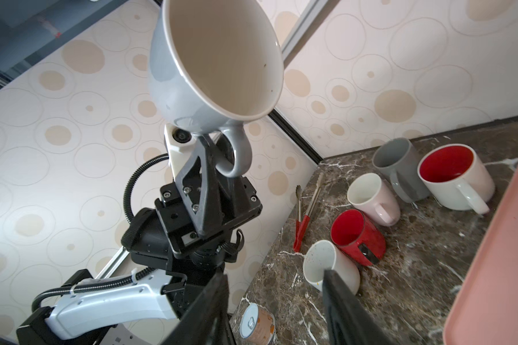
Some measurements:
> Would a gripper starting at the right edge of the image have less or more risk of hitting the red mug at pixel (359, 241) than one at the left edge?
more
> To slide the white mug at pixel (361, 194) away from the centre of the photo, which side of it should you push on, left or right?
left
> Which way should the pink tray at pixel (501, 312) slide to reach the nearer side edge of the photo, right or left?
right
> Rotate the picture 90 degrees anticlockwise: which edge, top or bottom, is the white mug at pixel (361, 194) now closer to?
top
> If you swept your gaze across the photo from one side edge to the other, which edge, right or left, should you start from to reach the pink tray at pixel (501, 312) as late as possible?
left
> Would the grey mug at pixel (394, 152) have a smaller row number than the red mug at pixel (359, 241) in an image array where row 0 is the top?
yes
